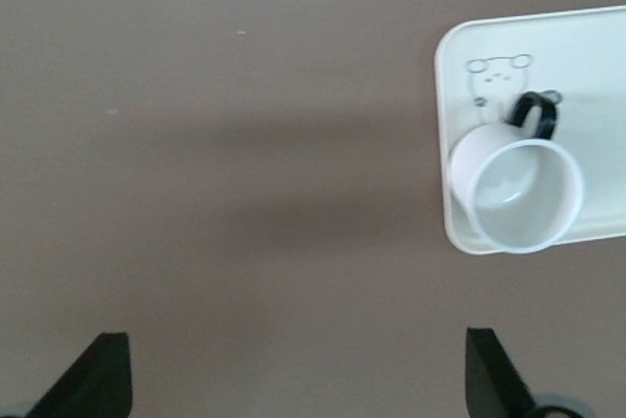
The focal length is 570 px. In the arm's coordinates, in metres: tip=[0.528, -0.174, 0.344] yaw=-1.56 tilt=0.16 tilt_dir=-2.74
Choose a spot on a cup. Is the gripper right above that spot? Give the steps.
Cup: pixel (516, 184)
Where the gripper would land: (300, 105)
Offset right in the image ~ 0.201 m
Offset up in the image ~ -0.082 m
Image right, in the arm's axes = (cos(yaw), sin(yaw)) = (cos(-1.56), sin(-1.56)) = (0.011, -1.000)
Image up, in the arm's axes = (-sin(yaw), cos(yaw)) = (1.000, 0.011)
Move = offset right * image right + offset up * image up = 0.201 * (0.011, -1.000) + (-0.082) * (1.000, 0.011) = (-0.080, -0.202) m
Target = tip + move = (0.528, -0.174) + (-0.080, -0.202) = (0.448, -0.376) m
Distance to move = sqrt((-0.080)**2 + (-0.202)**2) = 0.217 m
Lined up (within 0.02 m)? 0.217 >= 0.02, so no
